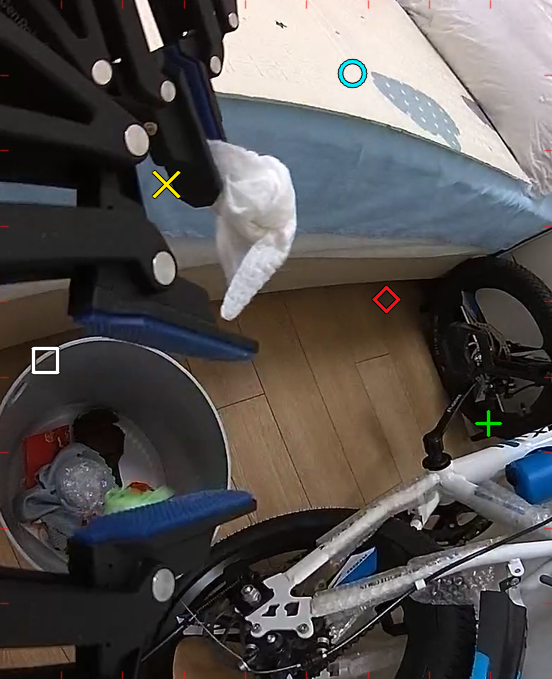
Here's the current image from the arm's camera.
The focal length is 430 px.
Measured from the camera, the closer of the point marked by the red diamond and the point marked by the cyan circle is the point marked by the cyan circle.
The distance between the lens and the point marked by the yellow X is 12.6 in.
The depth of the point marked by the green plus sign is 36.9 in.
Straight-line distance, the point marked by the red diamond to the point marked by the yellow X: 32.9 in.
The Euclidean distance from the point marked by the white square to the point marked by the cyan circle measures 15.0 in.
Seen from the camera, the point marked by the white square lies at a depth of 13.3 in.
